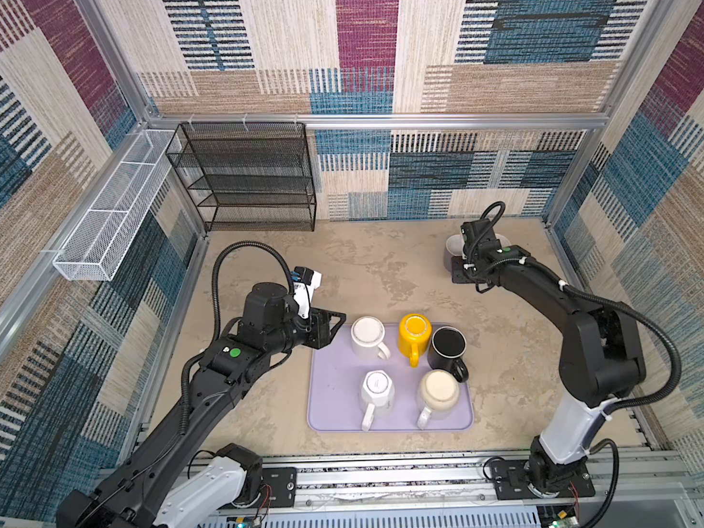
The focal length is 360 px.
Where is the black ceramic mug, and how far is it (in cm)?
(448, 343), 84.8 cm
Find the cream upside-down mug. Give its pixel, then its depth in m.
(439, 389), 0.788 m
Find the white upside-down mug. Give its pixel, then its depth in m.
(367, 334), 0.886 m
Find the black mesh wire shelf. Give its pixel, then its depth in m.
(240, 176), 1.126 m
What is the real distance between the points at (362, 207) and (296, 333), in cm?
67.3
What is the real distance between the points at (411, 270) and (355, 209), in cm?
29.7
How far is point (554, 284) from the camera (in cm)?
58.2
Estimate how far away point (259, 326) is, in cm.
56.6
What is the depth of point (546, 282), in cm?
59.1
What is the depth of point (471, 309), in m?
1.022
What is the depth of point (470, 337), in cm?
96.9
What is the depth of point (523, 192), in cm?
119.1
